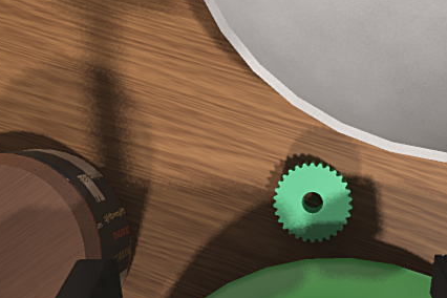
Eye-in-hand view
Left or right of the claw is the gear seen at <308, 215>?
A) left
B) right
B
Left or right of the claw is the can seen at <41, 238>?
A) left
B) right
A
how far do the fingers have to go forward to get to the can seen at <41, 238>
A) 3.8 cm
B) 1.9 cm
A
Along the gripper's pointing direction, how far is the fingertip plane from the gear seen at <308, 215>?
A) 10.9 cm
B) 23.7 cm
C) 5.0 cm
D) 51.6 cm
C
